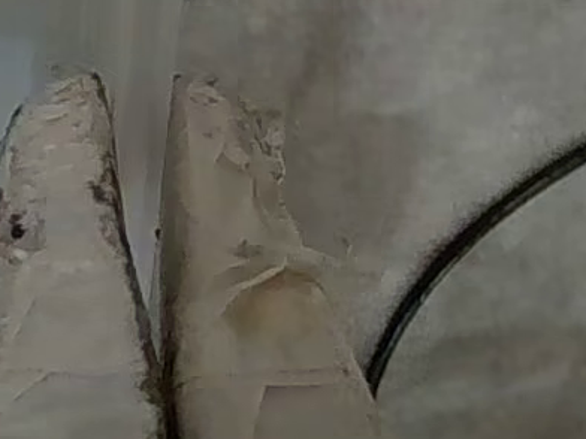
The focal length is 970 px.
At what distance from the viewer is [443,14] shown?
1.049ft

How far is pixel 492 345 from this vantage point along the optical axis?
0.41 m

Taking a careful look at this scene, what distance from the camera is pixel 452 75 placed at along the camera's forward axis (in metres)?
0.33

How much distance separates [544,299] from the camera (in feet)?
1.32

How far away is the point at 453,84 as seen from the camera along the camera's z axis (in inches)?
13.20

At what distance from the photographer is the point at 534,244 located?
0.39 meters

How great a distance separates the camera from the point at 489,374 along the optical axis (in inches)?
16.33

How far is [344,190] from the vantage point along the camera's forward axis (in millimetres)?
341

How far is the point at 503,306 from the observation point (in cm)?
39.7
